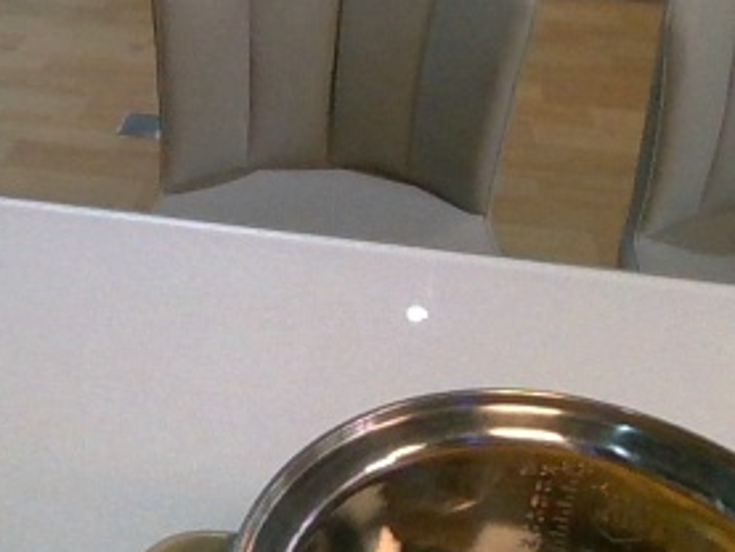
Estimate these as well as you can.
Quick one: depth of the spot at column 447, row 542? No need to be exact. 45cm
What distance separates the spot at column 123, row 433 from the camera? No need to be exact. 62cm
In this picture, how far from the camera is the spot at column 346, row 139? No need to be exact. 150cm
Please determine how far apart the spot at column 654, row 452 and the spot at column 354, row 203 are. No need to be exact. 104cm
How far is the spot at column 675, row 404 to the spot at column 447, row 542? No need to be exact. 30cm
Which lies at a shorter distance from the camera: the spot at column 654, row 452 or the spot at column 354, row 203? The spot at column 654, row 452
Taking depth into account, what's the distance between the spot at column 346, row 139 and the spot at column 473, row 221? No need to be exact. 22cm
